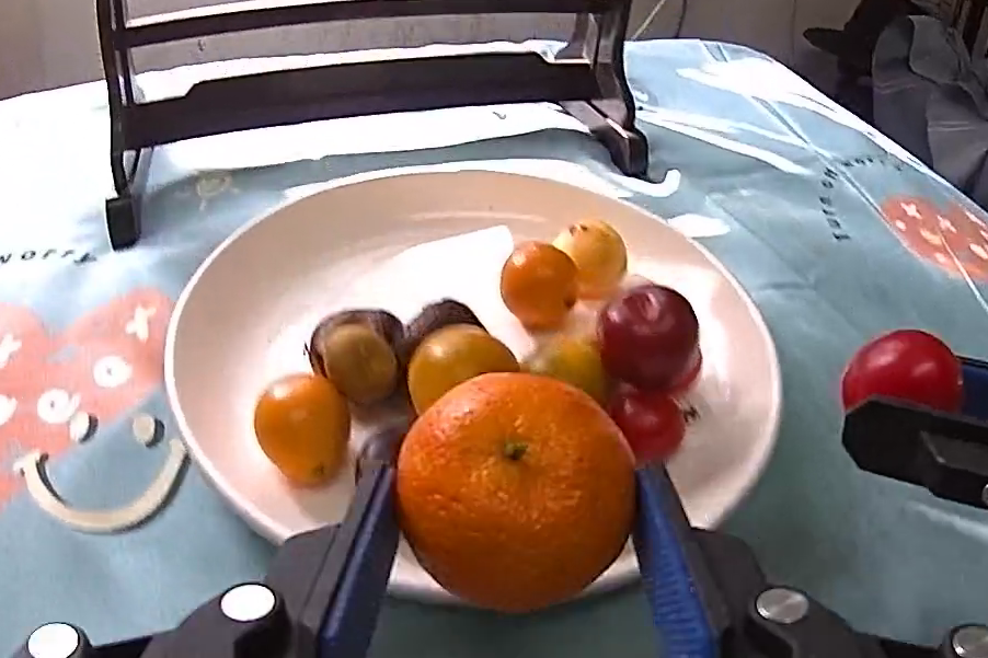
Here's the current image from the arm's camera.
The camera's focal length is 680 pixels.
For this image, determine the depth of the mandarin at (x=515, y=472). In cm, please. 10.7 cm.
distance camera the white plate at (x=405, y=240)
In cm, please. 35.4 cm.
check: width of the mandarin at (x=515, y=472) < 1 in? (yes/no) No.
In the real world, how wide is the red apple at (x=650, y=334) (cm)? 3.7 cm.
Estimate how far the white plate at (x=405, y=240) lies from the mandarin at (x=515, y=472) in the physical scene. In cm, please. 26.1 cm.
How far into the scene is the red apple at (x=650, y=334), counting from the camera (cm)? 23.9 cm.
